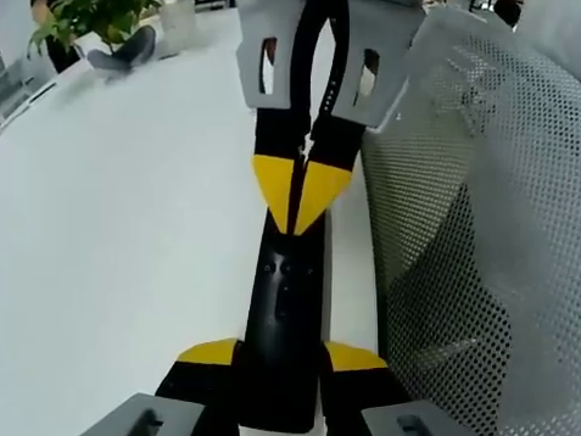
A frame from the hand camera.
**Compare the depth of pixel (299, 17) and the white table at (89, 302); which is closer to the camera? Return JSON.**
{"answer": "pixel (299, 17)"}

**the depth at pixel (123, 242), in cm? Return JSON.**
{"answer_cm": 16.3}

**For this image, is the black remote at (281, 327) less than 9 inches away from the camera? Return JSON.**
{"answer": true}

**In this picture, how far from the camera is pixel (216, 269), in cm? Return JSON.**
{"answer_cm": 15.4}

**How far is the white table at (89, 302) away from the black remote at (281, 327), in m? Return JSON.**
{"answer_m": 0.137}

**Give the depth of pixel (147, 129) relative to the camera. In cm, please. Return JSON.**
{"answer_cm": 25.4}

